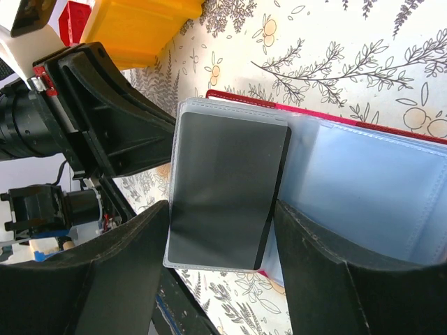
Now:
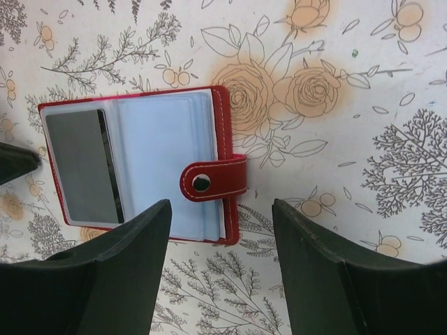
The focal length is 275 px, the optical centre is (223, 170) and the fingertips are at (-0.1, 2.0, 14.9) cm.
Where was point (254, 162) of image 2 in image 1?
out of view
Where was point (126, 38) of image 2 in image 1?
[370, 53]
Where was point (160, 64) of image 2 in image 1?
[408, 99]
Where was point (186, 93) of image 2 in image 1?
[438, 146]
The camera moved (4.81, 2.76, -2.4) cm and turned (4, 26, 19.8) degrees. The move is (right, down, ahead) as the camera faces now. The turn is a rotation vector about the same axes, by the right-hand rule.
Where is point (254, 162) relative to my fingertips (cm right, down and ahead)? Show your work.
In image 1: out of view, so can't triangulate
Depth by eye ≈ 16.8 cm
Right of the camera = (x − centre x) × depth ÷ focal length = (254 − 223) × 16.8 ÷ 275 = 1.9 cm
Down from the camera = (y − centre y) × depth ÷ focal length = (162 − 170) × 16.8 ÷ 275 = -0.5 cm
Offset = (right, down, depth) − fingertips = (1.9, -0.5, 16.8) − (-0.1, 2.0, 14.9) = (2.0, -2.5, 1.9) cm
Between the fingers? no
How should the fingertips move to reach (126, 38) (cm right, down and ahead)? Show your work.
In image 1: (370, 53)
Lens distortion: small
With the camera's turn undone = (370, 53) rotated by (-4, -26, -19.8) degrees = (195, 67)
Parallax in x = 195 − 126 = 69 px
Pixels from centre = 195 − 223 = -28 px
Depth = (focal length × move right − pixels from centre × move ahead) ÷ parallax = (275 × 4.81 − (-28) × (-2.4)) ÷ 69 = (1322.75 − 67.2) ÷ 69 = 1255.55 ÷ 69 = 18.2 cm
Right of the camera ≈ -6.5 cm
Down from the camera ≈ -8.8 cm
Offset = (right, down, depth) − fingertips = (-6.5, -8.8, 18.2) − (-0.1, 2.0, 14.9) = (-6.4, -10.8, 3.3) cm
Between the fingers? no
